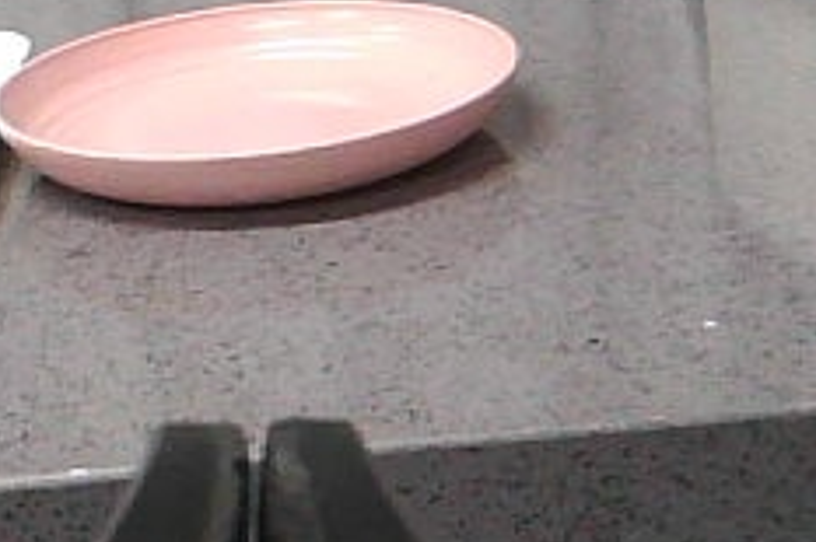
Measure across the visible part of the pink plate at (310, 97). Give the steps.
Actual size ≈ 18.8 cm
Edge pixels: (2, 131), (510, 75)
Size in the image = √((510 - 2)² + (131 - 75)²) = 511 px
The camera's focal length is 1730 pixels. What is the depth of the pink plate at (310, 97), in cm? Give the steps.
Distance = focal length × actual size / size in the image = 1730 × 18.8 / 511 = 63.6 cm
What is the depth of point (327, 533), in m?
0.10
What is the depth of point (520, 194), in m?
0.58
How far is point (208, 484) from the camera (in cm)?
10.5
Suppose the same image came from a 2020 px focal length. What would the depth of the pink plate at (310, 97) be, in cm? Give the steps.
Distance = focal length × actual size / size in the image = 2020 × 18.8 / 511 = 74.3 cm
